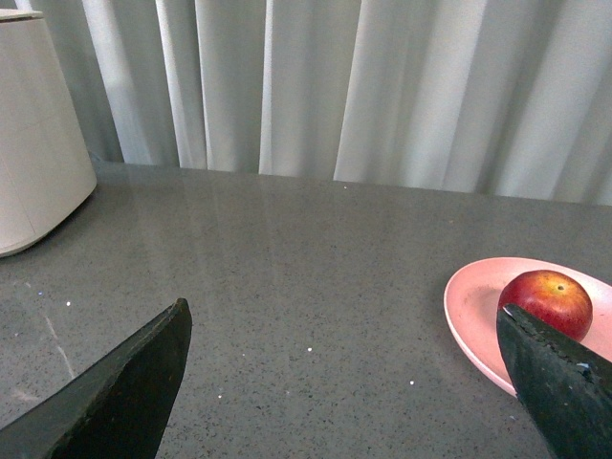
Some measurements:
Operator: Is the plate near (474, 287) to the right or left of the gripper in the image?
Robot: right
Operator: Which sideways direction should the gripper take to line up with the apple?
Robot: right
